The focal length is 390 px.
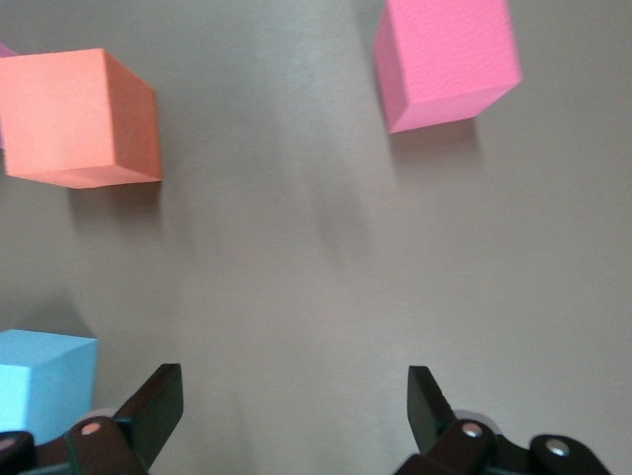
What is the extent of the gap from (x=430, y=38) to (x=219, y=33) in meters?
0.14

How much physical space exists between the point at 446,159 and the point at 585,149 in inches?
3.69

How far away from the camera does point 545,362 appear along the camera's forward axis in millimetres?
255

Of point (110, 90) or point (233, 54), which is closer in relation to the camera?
point (110, 90)

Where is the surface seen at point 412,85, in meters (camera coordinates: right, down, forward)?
(0.050, -0.079, 0.200)

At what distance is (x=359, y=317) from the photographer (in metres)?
0.26

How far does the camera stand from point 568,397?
25.4 centimetres

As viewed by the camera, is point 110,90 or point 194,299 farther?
point 194,299

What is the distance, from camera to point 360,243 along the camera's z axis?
0.847 feet

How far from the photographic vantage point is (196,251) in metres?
0.26

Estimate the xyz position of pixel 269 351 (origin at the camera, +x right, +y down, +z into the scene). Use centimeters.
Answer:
(-3.2, 7.7, 25.9)

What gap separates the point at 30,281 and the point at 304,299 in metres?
0.19

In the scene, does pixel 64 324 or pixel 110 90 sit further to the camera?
pixel 64 324

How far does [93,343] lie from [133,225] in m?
0.08

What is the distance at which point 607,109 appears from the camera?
0.26m

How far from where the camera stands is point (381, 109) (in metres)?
0.26

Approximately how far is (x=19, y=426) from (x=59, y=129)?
0.521 ft

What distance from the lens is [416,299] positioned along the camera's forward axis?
25.7cm

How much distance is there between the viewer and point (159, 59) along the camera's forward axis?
0.26 meters

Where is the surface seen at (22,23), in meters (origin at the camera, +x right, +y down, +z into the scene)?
(-0.201, -0.146, 0.265)

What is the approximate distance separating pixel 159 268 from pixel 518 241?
9.57 inches
